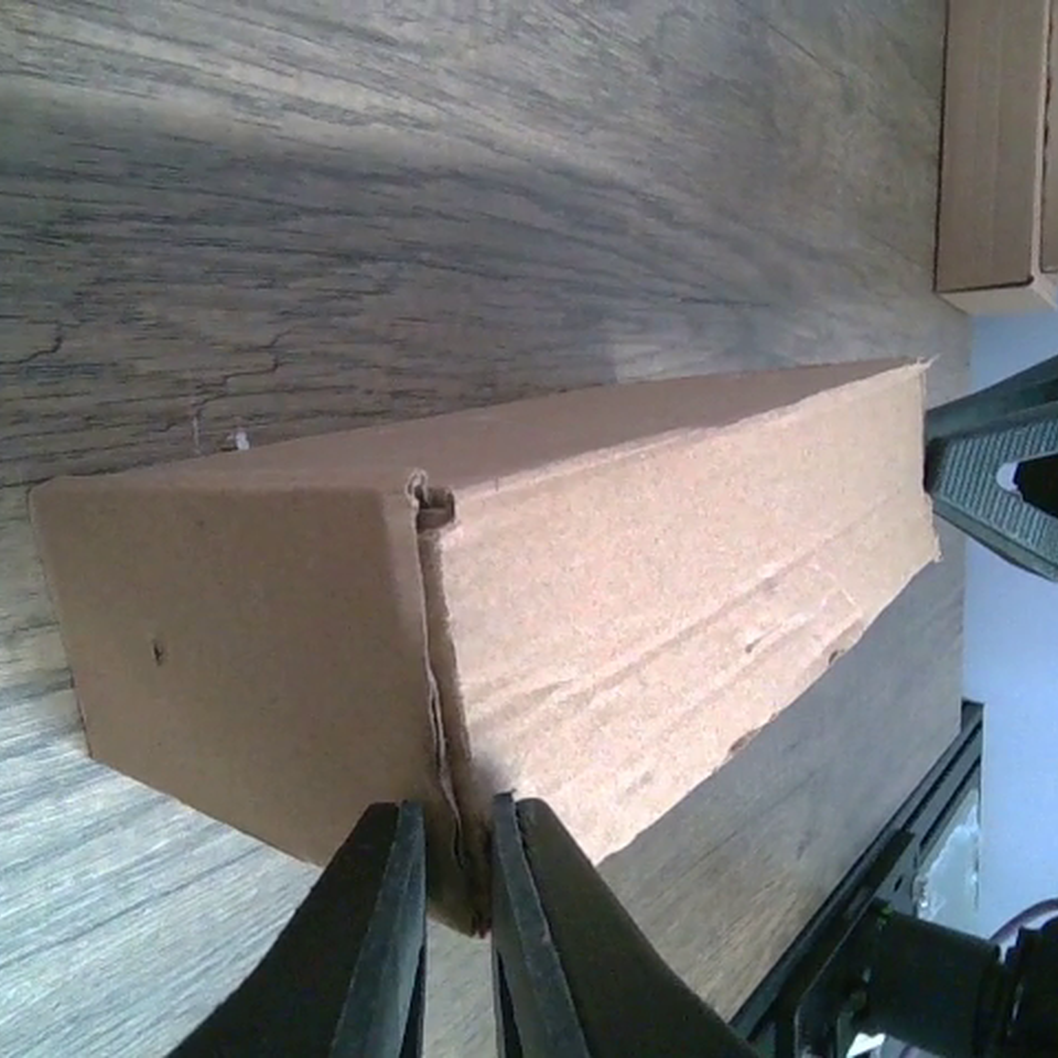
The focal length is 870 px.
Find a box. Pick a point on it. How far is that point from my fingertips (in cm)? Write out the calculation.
Where the fingertips would meet: at (457, 851), depth ≈ 9.5 cm
Box: at (558, 600), depth ≈ 9.9 cm
Ahead = object depth − fingertip depth = 9.9 − 9.5 = 0.4 cm
Right of the fingertips ≈ 1.2 cm
Down from the fingertips ≈ -2.7 cm
Straight-line distance = √(ahead² + right² + down²) = √(0.4² + 1.2² + (-2.7)²) = 3.0 cm
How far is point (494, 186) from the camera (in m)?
0.23
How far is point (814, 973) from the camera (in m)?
0.41
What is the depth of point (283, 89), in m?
0.18
